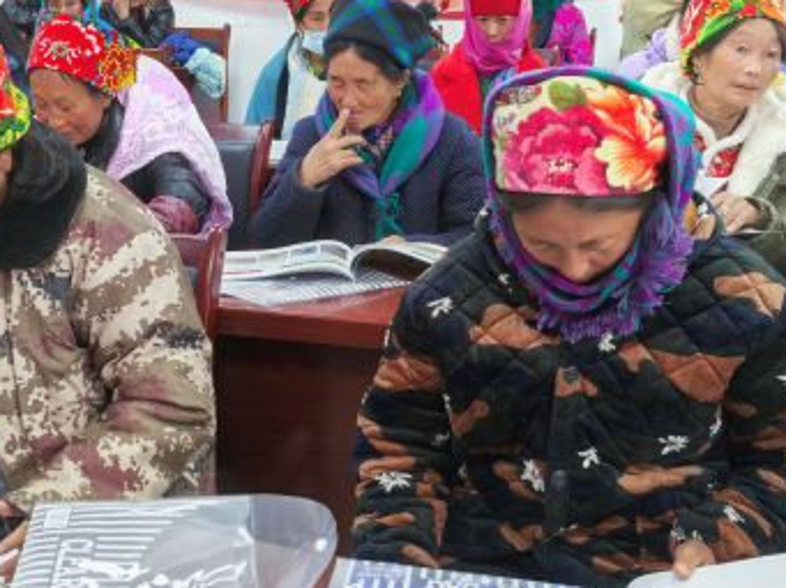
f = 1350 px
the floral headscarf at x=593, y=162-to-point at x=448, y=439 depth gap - 0.9 ft
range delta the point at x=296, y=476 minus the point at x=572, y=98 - 2.6 ft
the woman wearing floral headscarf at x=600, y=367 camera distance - 4.7 ft
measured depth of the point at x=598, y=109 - 4.2 ft
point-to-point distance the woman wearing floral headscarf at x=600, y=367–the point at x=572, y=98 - 1.0 ft
